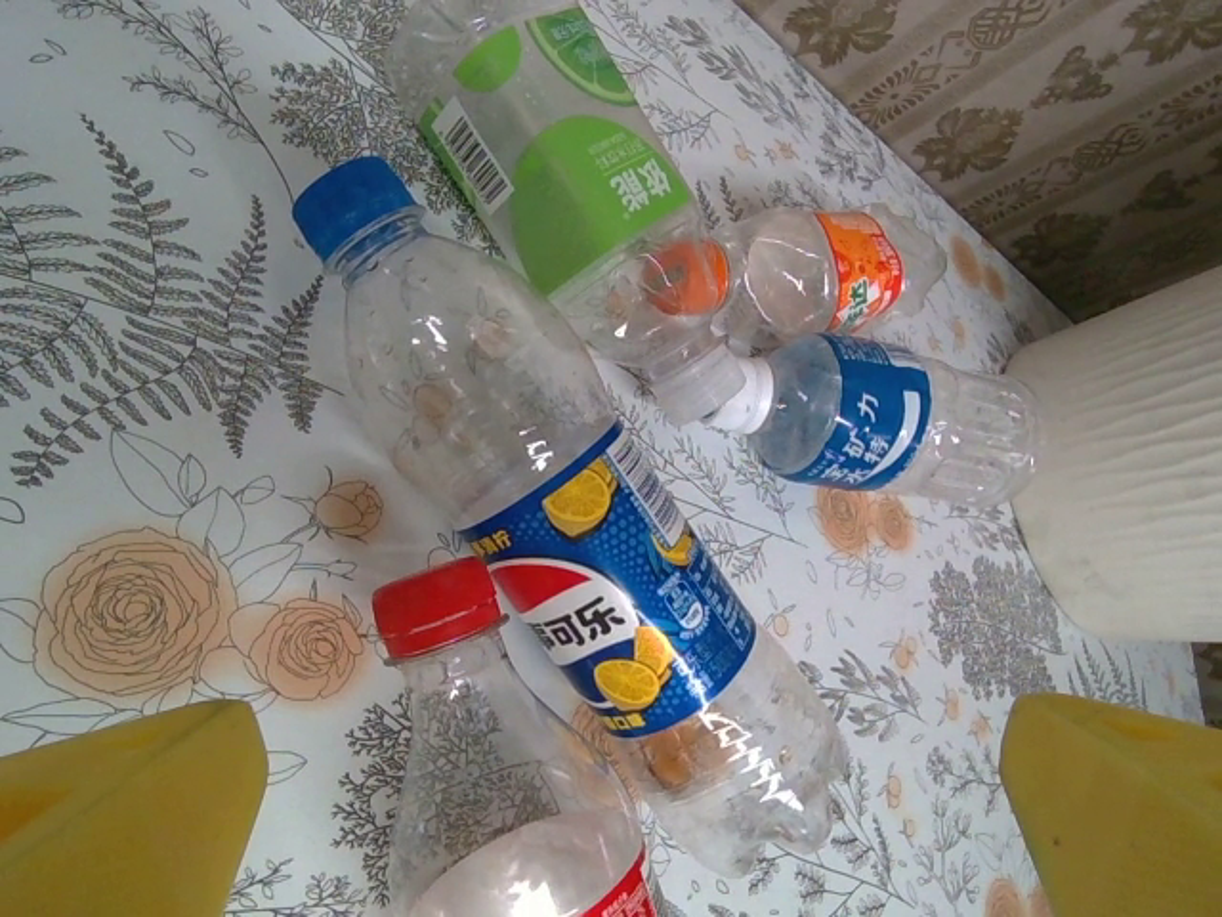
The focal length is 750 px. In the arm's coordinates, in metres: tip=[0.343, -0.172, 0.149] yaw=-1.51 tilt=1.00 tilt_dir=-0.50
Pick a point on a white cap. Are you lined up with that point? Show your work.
White cap: pixel (749, 409)
Going straight down, the gripper lands at: (302, 729)
Error right in the picture ≈ 0.144 m
Error up in the picture ≈ 0.117 m
Picture right, in the arm's axes = (cos(yaw), sin(yaw)) = (cos(-1.51), sin(-1.51)) = (0.061, -0.998)
Picture up, in the arm's axes = (-sin(yaw), cos(yaw)) = (0.998, 0.061)
Move = error right · picture right + error up · picture up = 0.144 · (0.061, -0.998) + 0.117 · (0.998, 0.061) = (0.126, -0.137) m
Goal = tip + move = (0.343, -0.172) + (0.126, -0.137) = (0.469, -0.309) m
Distance to move = √(0.126² + (-0.137)²) = 0.186 m
Lined up (within 0.02 m)? 0.186 ≥ 0.02, so no
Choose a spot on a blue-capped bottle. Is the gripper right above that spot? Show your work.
Blue-capped bottle: pixel (482, 392)
Going straight down, the gripper lands at: (302, 729)
Error right in the picture ≈ 0.021 m
Error up in the picture ≈ 0.084 m
Picture right, in the arm's axes = (cos(yaw), sin(yaw)) = (cos(-1.51), sin(-1.51)) = (0.061, -0.998)
Picture up, in the arm's axes = (-sin(yaw), cos(yaw)) = (0.998, 0.061)
Move = error right · picture right + error up · picture up = 0.021 · (0.061, -0.998) + 0.084 · (0.998, 0.061) = (0.085, -0.016) m
Goal = tip + move = (0.343, -0.172) + (0.085, -0.016) = (0.428, -0.188) m
Distance to move = √(0.085² + (-0.016)²) = 0.086 m
Lined up (within 0.02 m)? 0.086 ≥ 0.02, so no
